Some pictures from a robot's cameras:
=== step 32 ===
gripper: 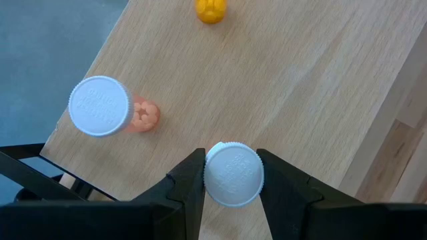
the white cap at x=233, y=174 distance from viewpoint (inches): 3.4
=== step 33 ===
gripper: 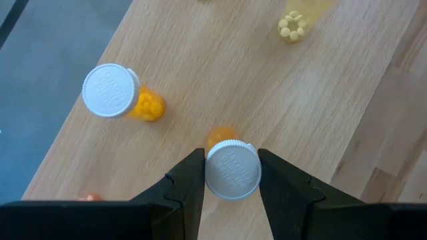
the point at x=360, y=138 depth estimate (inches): 11.4
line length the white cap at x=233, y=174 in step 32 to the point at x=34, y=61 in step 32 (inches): 59.3
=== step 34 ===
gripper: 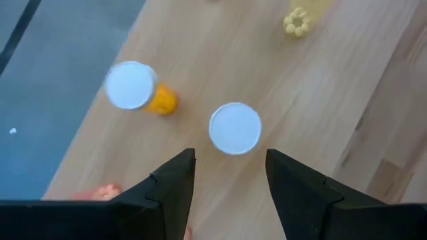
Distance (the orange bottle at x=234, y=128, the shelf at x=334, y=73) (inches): 4.1
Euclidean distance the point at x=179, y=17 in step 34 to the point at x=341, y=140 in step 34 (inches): 6.3
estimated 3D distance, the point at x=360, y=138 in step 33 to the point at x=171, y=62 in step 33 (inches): 10.7
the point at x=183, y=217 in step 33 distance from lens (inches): 2.2
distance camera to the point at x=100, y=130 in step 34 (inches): 7.0
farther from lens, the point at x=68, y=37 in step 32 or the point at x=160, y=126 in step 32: point at x=68, y=37 in step 32
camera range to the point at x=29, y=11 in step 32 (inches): 46.1
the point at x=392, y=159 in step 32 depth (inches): 11.5
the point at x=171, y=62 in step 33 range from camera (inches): 6.4
